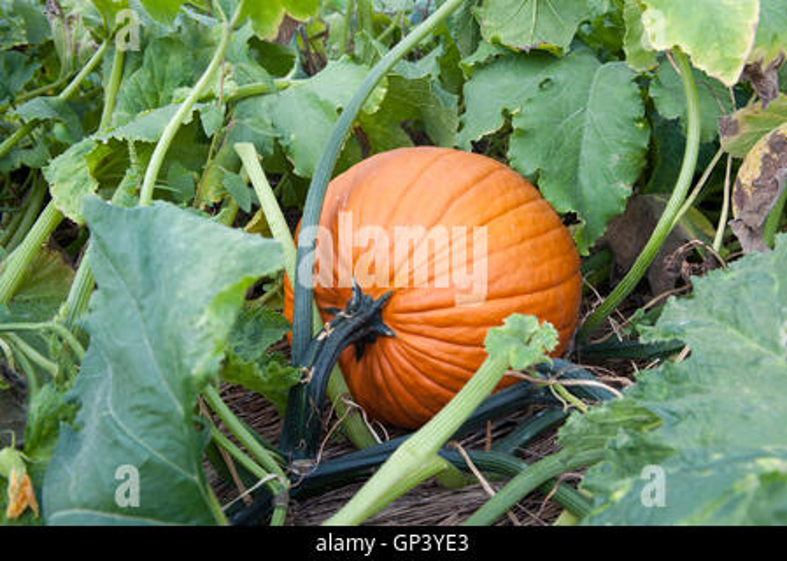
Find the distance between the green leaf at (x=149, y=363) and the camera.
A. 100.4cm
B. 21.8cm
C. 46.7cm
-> A.
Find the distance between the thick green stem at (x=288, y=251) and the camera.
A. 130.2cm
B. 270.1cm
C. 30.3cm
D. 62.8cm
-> A.
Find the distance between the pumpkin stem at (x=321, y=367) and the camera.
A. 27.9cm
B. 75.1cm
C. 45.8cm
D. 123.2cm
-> D.
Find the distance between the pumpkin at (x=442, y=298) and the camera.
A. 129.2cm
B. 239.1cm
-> A.
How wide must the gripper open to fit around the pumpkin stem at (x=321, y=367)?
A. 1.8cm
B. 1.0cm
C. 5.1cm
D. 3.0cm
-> D.
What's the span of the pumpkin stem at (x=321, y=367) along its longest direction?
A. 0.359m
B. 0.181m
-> B.
